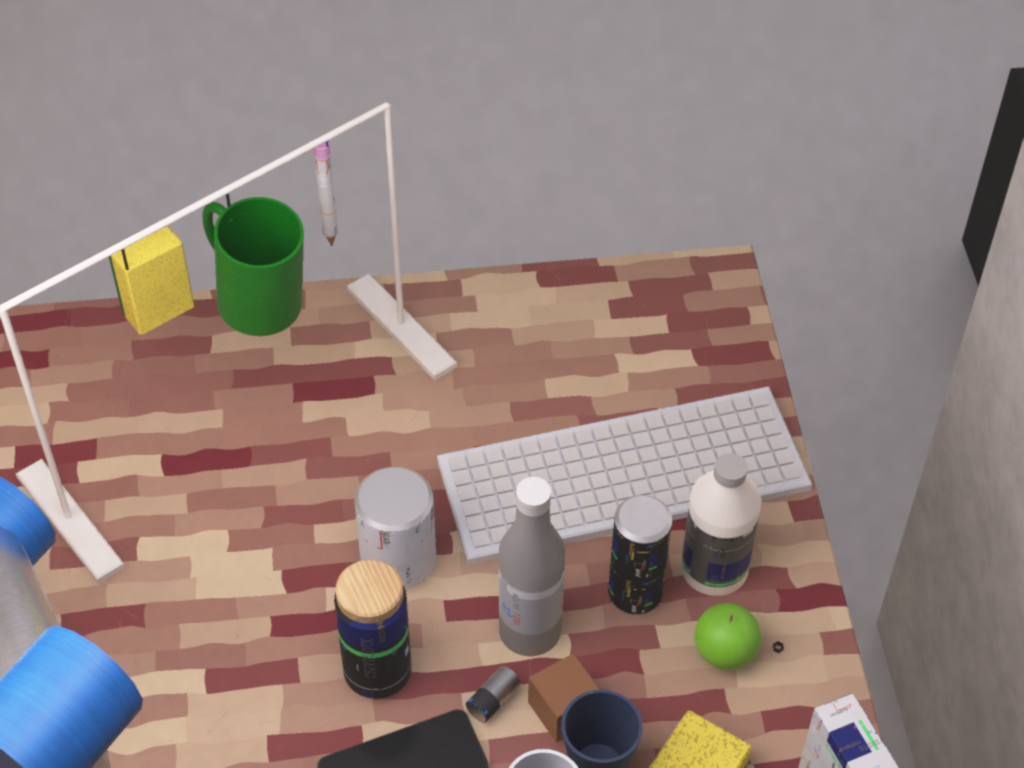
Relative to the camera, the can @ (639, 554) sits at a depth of 173 cm.
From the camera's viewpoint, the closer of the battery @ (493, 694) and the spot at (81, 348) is the battery @ (493, 694).
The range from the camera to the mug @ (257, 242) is 179 cm.
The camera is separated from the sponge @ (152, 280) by 172 cm.
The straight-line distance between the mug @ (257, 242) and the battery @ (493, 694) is 48 cm.
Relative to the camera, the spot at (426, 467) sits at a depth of 193 cm.
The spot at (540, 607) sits 172 cm from the camera.
